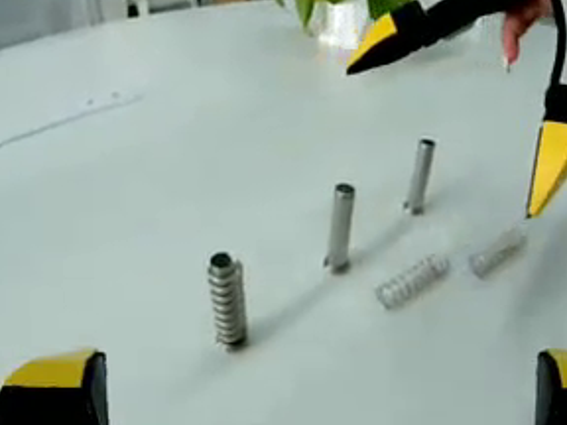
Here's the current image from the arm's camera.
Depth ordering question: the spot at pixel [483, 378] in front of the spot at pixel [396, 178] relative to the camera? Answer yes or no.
yes
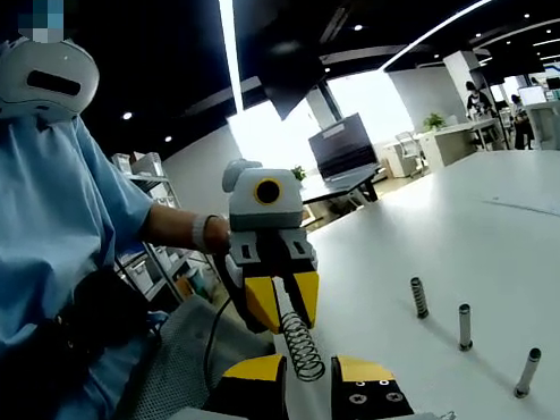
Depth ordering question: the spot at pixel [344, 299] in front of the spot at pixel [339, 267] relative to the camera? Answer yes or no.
yes
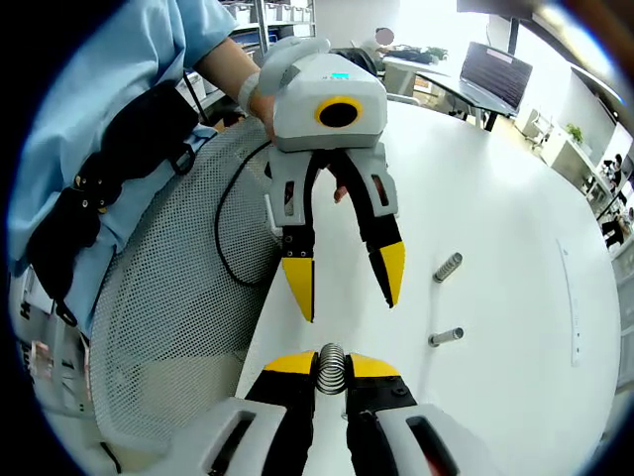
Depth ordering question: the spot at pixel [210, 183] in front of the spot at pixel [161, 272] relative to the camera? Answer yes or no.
no
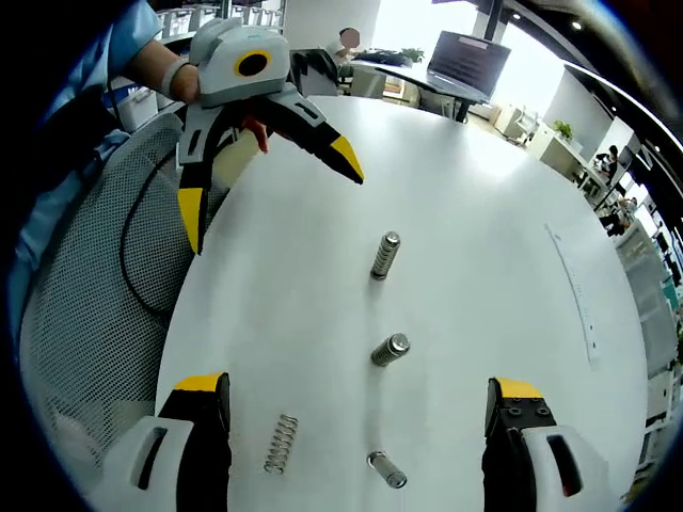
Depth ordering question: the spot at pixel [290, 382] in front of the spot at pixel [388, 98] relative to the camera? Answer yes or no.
yes
